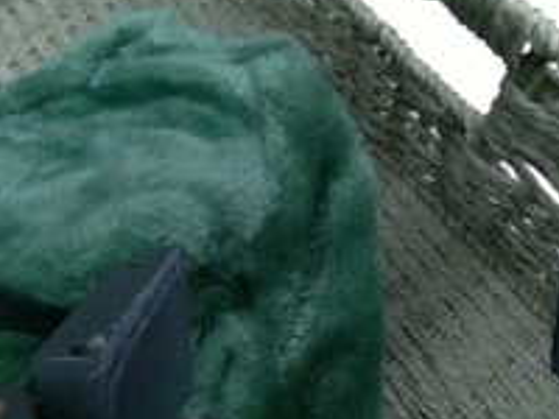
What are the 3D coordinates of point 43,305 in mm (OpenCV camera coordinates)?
(-51, 21, 133)

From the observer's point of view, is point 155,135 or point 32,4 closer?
point 155,135

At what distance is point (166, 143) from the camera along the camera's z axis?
5.89 inches

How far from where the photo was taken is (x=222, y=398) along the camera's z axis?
141 mm

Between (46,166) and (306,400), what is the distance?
8.7 cm

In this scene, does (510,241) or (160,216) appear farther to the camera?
(510,241)

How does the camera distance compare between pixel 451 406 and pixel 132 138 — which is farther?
pixel 451 406

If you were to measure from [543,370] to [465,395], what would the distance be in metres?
0.030

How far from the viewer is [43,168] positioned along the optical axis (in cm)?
14.9

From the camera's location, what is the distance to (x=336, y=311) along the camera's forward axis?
0.151m

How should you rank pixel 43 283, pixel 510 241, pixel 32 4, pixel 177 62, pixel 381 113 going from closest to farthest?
1. pixel 43 283
2. pixel 177 62
3. pixel 510 241
4. pixel 381 113
5. pixel 32 4

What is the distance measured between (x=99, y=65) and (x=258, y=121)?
4.7 centimetres

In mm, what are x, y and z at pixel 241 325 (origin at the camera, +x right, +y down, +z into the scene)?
(-9, 28, 145)

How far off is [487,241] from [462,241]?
1.4 cm

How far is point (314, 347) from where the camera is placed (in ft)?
0.491

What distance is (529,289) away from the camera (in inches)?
8.34

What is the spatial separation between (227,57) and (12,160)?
60 mm

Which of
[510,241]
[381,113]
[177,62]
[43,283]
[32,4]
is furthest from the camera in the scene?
[32,4]

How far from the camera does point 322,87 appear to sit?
160 mm

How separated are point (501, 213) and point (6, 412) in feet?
0.541

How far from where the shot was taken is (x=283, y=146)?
15.2 cm

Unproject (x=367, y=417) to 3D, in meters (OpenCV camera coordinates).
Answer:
(0.024, 0.055, 0.156)

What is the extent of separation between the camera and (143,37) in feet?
0.556
